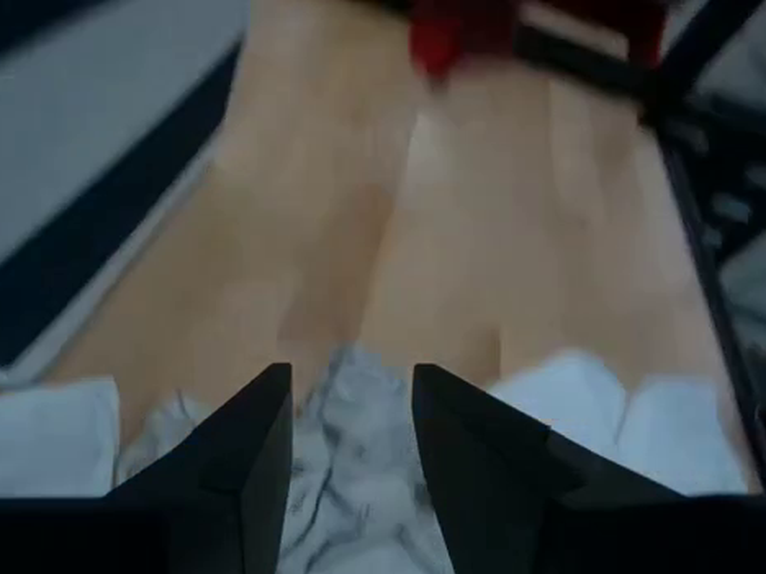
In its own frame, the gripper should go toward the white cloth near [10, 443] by 5.0 in to the left and 2.7 in down.
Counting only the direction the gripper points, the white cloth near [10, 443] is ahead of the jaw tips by 3.1 in.
